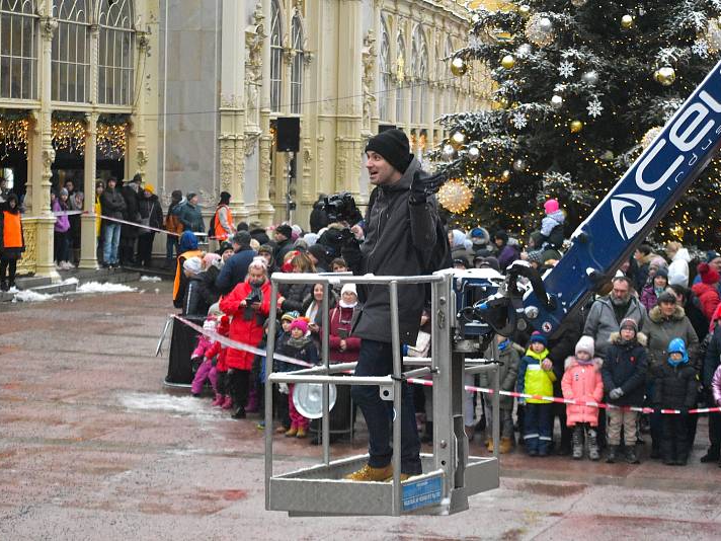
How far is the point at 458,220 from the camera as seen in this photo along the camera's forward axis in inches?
906

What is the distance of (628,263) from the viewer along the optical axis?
18926 millimetres

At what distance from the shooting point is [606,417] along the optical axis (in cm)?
1562

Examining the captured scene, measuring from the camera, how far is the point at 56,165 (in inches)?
1317

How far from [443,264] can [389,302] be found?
40cm

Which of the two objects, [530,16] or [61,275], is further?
[61,275]

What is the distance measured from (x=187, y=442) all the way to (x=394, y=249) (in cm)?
825

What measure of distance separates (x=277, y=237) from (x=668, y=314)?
23.5 ft

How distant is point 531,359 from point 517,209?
25.4ft

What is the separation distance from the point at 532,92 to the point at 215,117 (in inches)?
496

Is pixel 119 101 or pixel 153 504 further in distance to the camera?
pixel 119 101

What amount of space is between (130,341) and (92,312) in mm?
3457

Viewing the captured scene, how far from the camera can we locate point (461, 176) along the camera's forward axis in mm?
22368

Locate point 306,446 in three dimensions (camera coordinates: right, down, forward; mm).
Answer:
(-550, 1783, 15747)

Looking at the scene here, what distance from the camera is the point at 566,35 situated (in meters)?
21.8

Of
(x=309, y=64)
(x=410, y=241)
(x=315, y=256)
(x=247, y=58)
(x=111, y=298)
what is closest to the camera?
(x=410, y=241)

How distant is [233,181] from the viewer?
3405 centimetres

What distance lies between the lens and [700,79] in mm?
22498

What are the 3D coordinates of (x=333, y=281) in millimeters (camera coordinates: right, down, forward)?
(-132, 52, 7609)

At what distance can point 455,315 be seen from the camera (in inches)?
313

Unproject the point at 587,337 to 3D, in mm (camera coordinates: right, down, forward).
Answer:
(2253, 667, 15396)

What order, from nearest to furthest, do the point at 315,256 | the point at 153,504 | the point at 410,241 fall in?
the point at 410,241 → the point at 153,504 → the point at 315,256

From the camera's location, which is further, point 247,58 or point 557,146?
point 247,58
